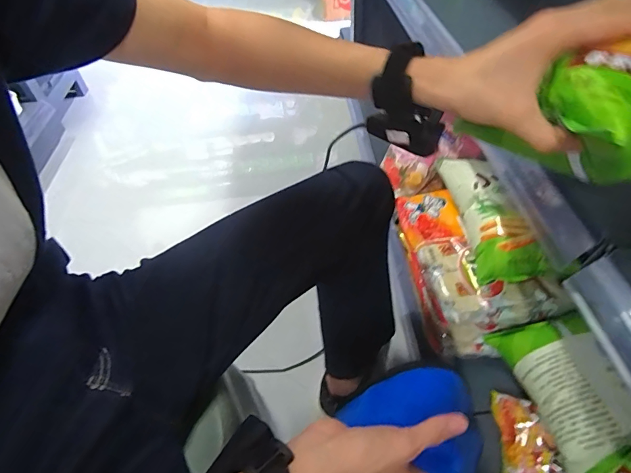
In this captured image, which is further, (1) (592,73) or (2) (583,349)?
(2) (583,349)

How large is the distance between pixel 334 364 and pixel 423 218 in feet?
1.067

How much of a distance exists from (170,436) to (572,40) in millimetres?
479

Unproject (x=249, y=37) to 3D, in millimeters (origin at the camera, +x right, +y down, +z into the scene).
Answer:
(-61, -185, 362)

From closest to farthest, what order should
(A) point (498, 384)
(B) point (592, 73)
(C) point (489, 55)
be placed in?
(B) point (592, 73)
(C) point (489, 55)
(A) point (498, 384)

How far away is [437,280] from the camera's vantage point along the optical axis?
666 millimetres

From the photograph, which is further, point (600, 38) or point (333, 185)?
point (333, 185)

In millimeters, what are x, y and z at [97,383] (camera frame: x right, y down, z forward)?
(-186, 126, 330)

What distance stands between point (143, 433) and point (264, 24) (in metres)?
0.399

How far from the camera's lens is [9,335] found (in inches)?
12.25

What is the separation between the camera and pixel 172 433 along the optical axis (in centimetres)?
39.2

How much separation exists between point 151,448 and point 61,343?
13.1cm

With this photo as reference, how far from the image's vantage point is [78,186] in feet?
5.369

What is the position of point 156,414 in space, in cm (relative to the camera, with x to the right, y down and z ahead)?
(-15.8, 17.7, 38.5)

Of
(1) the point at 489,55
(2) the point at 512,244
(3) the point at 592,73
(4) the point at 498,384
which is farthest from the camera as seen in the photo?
(4) the point at 498,384

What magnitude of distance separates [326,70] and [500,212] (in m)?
0.401

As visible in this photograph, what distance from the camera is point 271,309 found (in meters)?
0.501

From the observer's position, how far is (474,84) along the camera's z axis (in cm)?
29.1

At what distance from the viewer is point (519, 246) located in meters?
0.583

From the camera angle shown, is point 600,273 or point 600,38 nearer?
point 600,38

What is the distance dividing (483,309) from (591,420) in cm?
19.5

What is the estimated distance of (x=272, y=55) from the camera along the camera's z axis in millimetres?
364

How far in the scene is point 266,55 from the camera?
1.200ft
